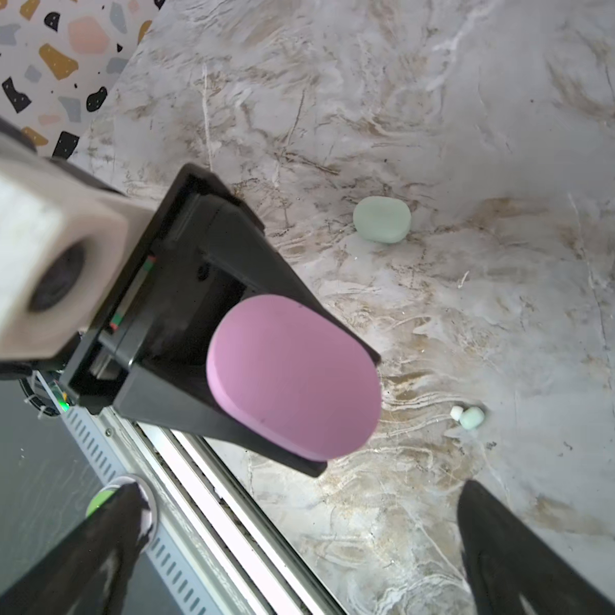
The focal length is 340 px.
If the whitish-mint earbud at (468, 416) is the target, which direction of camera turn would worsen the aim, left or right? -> left
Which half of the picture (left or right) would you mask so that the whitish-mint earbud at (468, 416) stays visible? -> left
